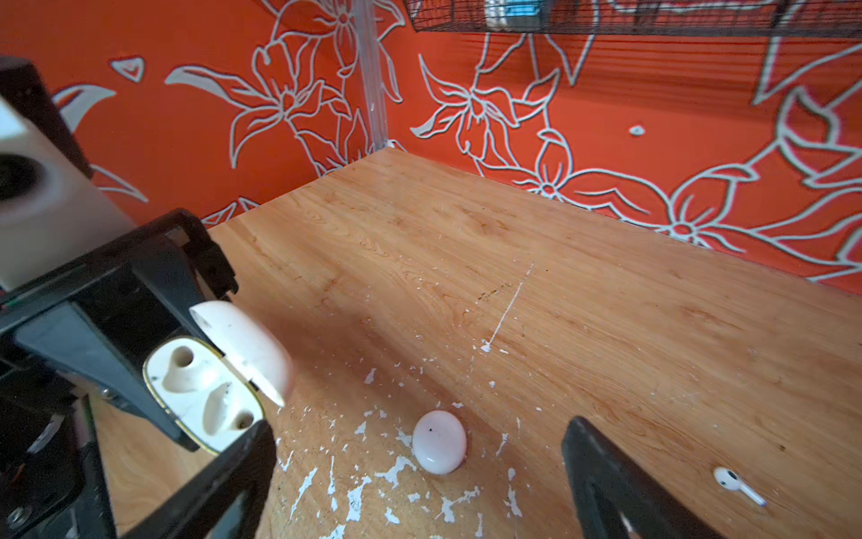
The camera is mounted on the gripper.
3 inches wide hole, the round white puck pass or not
Yes.

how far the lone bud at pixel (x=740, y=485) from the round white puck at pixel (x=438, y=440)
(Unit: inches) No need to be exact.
Measured point to point, the lone bud and the round white puck are 10 inches apart.

